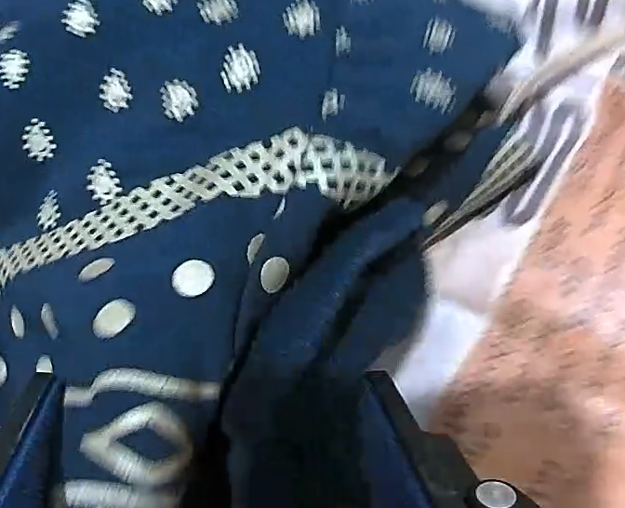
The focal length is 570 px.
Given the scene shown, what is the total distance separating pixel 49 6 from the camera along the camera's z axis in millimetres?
159

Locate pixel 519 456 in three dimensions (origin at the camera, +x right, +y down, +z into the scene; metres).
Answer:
(0.065, 0.061, 0.159)

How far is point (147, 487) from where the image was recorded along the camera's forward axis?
0.386 ft

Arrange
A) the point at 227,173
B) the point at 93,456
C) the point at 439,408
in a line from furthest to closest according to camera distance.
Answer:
the point at 439,408
the point at 227,173
the point at 93,456

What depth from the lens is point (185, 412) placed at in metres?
0.125

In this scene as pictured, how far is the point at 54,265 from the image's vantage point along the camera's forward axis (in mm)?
140

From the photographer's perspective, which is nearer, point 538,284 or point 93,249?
point 93,249

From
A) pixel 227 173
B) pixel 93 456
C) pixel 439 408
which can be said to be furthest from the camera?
pixel 439 408

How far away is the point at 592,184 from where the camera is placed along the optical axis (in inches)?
7.19

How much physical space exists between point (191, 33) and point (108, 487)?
0.410 feet

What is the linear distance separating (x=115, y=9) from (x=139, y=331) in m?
0.100

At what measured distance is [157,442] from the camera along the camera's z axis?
0.121 m

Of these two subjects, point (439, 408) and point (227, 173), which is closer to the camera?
point (227, 173)

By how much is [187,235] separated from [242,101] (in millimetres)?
40

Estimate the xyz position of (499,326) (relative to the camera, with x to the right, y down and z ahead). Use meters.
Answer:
(0.061, 0.023, 0.177)

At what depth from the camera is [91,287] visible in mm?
135

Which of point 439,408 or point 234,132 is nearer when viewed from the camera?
point 234,132

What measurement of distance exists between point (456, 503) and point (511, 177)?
5.14 inches

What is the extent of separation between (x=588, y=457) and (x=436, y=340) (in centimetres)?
6.3

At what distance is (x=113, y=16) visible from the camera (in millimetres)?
156

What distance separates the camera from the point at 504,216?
186 millimetres

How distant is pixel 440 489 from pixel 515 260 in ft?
0.371

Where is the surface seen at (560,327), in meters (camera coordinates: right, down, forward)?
(0.081, 0.024, 0.171)
